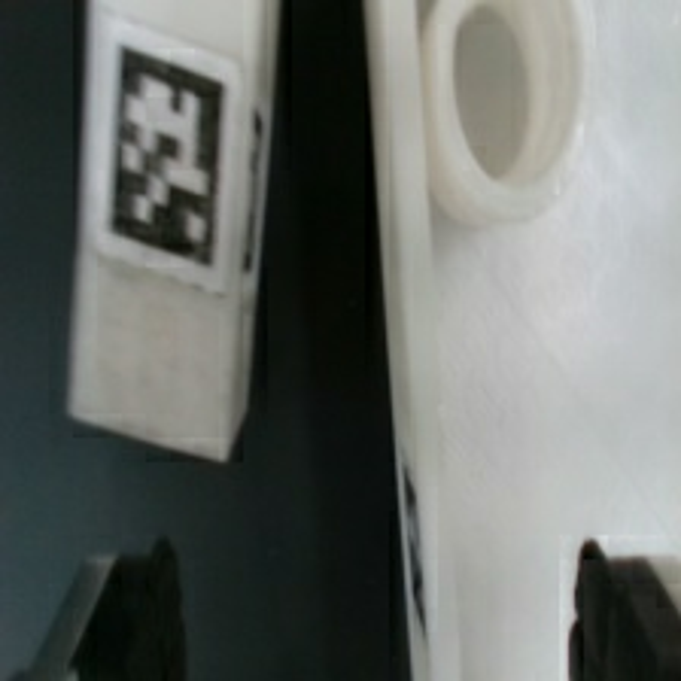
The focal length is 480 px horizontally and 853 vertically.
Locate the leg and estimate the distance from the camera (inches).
168,259, 3.5 inches
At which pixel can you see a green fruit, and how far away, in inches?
green fruit not visible
